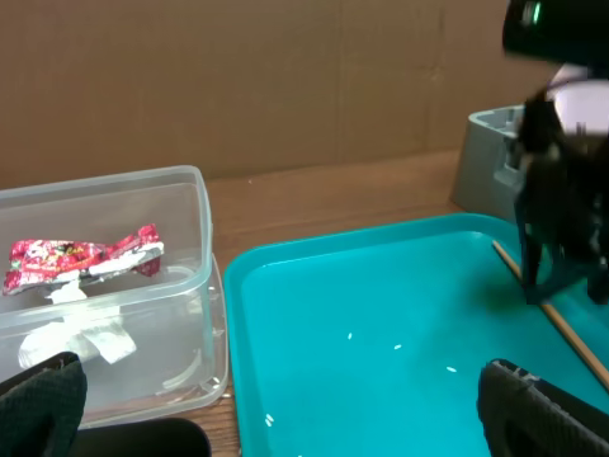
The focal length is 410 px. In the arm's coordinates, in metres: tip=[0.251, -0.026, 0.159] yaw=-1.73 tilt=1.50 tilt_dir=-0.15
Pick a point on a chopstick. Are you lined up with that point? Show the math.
Chopstick: at (598, 364)
Going straight down, the gripper lands: below the picture
Error right in the picture ≈ 0.209 m
Error up in the picture ≈ 0.132 m
Picture right, in the arm's axes = (cos(yaw), sin(yaw)) = (cos(-1.73), sin(-1.73)) = (-0.159, -0.987)
Picture up, in the arm's axes = (-sin(yaw), cos(yaw)) = (0.987, -0.159)
Move = error right × picture right + error up × picture up = 0.209 × (-0.159, -0.987) + 0.132 × (0.987, -0.159) = (0.097, -0.227) m
Goal = tip + move = (0.251, -0.026) + (0.097, -0.227) = (0.348, -0.253) m
Length of the move = √(0.097² + (-0.227)²) = 0.247 m
Lined up (within 0.02 m)? 0.247 ≥ 0.02, so no
